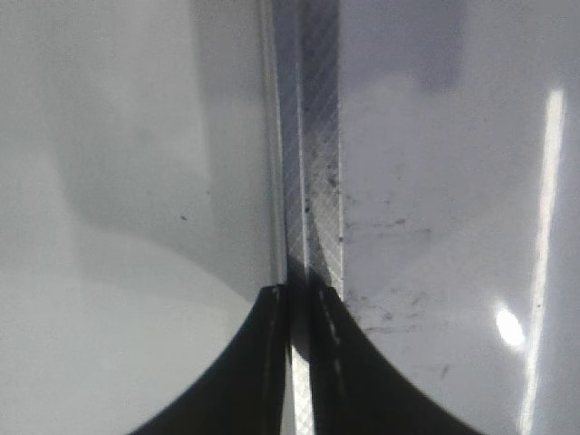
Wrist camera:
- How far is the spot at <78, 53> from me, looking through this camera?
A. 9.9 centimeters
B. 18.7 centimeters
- A
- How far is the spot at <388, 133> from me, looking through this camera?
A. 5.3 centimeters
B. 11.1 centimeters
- B
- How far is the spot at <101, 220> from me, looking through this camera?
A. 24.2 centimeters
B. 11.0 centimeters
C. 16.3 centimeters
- B
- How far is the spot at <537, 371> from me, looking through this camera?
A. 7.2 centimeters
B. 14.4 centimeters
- B
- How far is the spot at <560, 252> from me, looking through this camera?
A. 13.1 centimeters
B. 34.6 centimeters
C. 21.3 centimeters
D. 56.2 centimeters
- A
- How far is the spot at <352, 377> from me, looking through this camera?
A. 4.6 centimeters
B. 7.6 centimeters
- B
